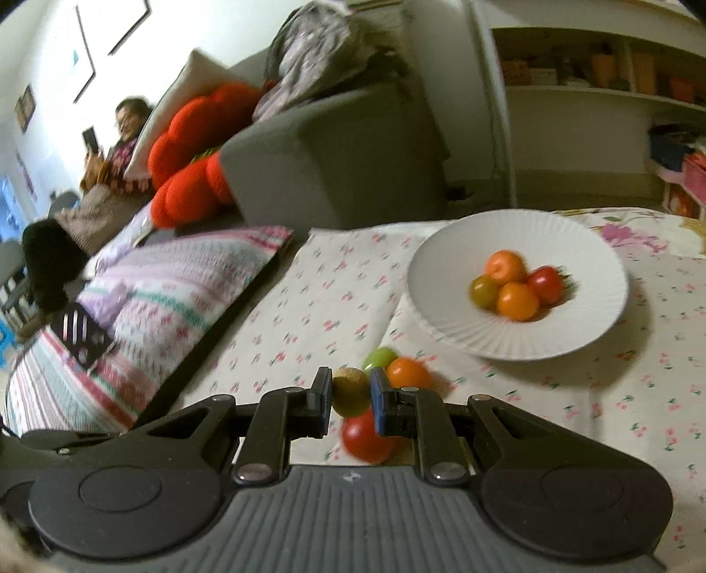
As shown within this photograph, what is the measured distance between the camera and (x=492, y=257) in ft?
0.943

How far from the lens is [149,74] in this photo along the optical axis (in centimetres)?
113.9

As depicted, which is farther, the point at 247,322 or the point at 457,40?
the point at 457,40

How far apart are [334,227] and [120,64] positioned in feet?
6.128

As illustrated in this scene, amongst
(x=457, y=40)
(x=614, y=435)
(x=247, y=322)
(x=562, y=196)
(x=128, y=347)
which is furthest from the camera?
(x=562, y=196)

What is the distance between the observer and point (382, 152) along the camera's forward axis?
58.0 cm

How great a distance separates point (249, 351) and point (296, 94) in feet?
1.656

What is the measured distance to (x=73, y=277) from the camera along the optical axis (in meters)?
0.987

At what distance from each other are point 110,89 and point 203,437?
7.319 ft

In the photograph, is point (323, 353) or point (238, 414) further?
point (323, 353)

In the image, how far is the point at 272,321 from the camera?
1.268 ft

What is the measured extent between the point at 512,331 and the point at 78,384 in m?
0.464

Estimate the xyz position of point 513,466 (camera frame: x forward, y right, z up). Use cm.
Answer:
(5.3, 3.2, -3.3)

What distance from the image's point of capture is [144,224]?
76.5 centimetres

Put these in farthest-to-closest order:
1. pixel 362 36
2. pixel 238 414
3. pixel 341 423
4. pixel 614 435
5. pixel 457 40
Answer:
pixel 457 40
pixel 362 36
pixel 341 423
pixel 614 435
pixel 238 414

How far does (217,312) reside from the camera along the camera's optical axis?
0.386 metres

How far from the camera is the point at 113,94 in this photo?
1256 millimetres

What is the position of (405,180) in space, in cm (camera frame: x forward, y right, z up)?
(69.0, 12.2, 26.5)

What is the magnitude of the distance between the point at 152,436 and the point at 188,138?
762 millimetres

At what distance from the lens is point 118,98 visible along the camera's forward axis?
1.263 m

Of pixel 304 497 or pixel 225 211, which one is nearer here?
pixel 304 497

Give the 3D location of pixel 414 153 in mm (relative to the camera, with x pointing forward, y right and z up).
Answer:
(730, 154, 355)

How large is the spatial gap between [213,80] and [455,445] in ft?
2.862
